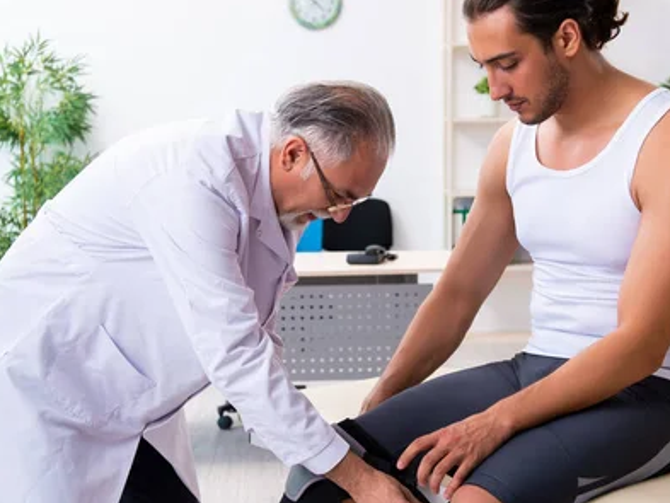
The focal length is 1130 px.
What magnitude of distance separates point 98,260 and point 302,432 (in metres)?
0.39

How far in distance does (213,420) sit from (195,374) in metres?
2.46

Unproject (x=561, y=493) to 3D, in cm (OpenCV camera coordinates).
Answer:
(29, 31, 142)

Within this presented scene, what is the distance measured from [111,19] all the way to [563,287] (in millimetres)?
4248

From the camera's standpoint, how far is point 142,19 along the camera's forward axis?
18.1 feet

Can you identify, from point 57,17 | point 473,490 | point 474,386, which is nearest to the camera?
point 473,490

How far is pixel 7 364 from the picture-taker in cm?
159

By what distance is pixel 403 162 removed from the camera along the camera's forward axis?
5674 millimetres

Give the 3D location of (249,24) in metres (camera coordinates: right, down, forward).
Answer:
(-0.42, -1.12, 5.56)

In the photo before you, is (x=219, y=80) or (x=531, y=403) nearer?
(x=531, y=403)

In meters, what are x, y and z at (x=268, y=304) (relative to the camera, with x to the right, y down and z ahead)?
(-0.10, 0.08, 1.68)

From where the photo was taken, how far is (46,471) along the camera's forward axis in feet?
5.26

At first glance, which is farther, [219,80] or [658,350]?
[219,80]

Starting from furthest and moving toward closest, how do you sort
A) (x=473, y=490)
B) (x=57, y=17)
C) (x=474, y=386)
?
(x=57, y=17)
(x=474, y=386)
(x=473, y=490)

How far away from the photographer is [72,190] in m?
1.66

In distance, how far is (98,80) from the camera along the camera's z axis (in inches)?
218

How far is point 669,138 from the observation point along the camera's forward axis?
1.56m

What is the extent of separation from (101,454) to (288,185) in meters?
0.49

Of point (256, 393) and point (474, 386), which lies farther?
point (474, 386)

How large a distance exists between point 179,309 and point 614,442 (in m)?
0.60

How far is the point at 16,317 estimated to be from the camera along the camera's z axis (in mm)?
1636

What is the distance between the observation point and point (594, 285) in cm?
166

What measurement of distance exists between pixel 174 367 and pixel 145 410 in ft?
0.28
